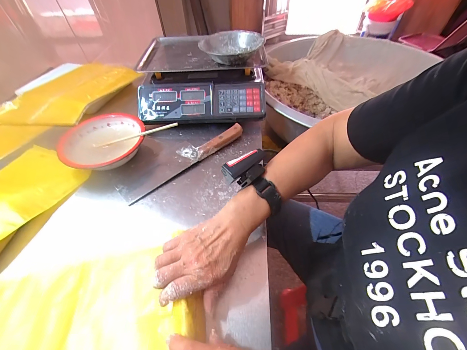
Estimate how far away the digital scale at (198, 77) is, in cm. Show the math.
Endpoints: (136, 63), (267, 63)
Physical size ≈ 37.3 cm
Size in the image = 267 − 136 = 131 px
Focal length ≈ 220 px
Distance from the camera = focal length × physical size ÷ size in the image = 220 × 37.3 ÷ 131 = 62.6 cm
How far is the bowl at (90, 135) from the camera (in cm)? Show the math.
Endpoints: (56, 147), (145, 130)
Physical size ≈ 20.4 cm
Size in the image = √((145 − 56)² + (147 − 130)²) = 91 px
Distance from the camera = focal length × physical size ÷ size in the image = 220 × 20.4 ÷ 91 = 49.3 cm
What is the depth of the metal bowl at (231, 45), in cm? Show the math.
Endpoints: (197, 45), (263, 45)
Physical size ≈ 17.2 cm
Size in the image = 263 − 197 = 66 px
Distance from the camera = focal length × physical size ÷ size in the image = 220 × 17.2 ÷ 66 = 57.3 cm
